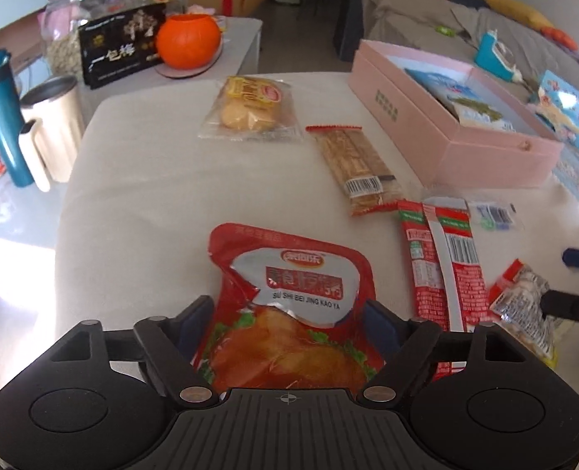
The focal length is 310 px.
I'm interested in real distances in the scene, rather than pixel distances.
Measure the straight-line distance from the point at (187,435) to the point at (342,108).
Close to 0.332 meters.

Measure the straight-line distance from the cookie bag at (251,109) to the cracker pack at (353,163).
Close to 0.094 meters.

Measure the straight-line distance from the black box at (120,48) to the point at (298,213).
Close to 0.664 meters.

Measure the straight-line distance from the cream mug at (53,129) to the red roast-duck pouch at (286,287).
Close to 0.366 meters.

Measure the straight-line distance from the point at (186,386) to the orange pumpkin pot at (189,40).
Close to 0.693 meters.

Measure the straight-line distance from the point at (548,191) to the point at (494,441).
Close to 0.383 meters.

